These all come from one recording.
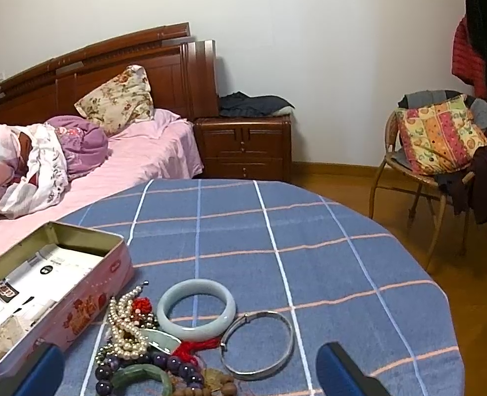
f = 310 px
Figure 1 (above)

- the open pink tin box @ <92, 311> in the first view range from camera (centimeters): 25.7
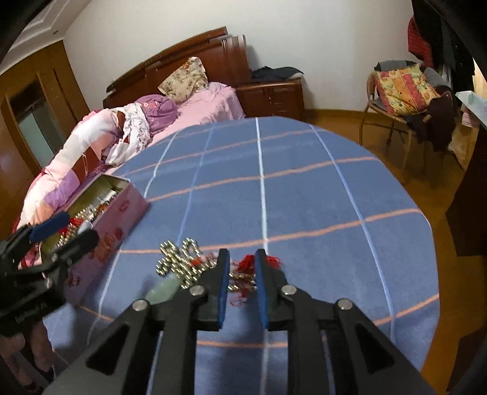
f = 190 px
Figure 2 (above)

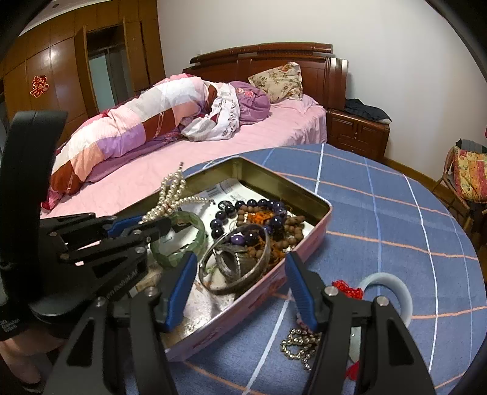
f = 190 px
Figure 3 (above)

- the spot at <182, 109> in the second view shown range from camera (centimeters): 120.8
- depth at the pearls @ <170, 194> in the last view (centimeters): 18.8
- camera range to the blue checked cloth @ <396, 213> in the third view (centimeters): 19.5
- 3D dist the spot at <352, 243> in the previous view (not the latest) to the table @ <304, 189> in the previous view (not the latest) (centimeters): 8.0
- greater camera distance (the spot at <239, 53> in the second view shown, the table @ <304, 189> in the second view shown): spot at <239, 53> in the second view shown
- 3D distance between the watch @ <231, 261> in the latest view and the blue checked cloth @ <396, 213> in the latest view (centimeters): 23.8
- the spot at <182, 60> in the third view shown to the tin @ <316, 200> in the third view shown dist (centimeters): 299.8
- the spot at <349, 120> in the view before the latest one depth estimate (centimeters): 146.4
